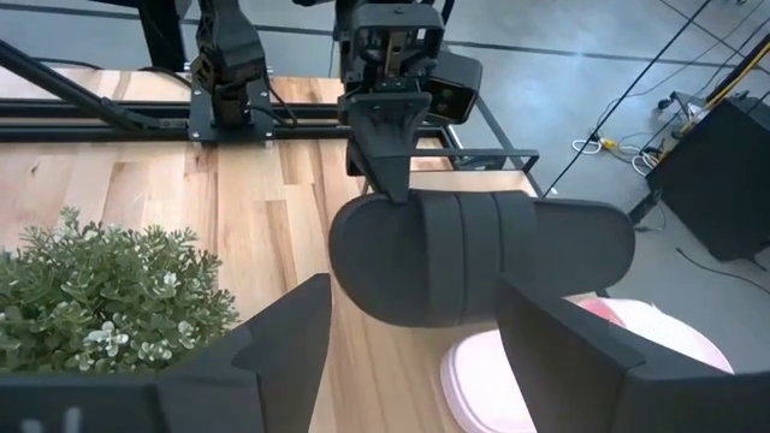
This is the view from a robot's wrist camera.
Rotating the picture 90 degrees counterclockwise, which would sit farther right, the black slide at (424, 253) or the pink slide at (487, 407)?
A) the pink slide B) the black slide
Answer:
A)
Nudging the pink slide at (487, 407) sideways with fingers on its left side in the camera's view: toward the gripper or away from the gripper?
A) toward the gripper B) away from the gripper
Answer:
B)
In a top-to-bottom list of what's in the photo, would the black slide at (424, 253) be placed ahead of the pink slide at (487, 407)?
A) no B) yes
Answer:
B)
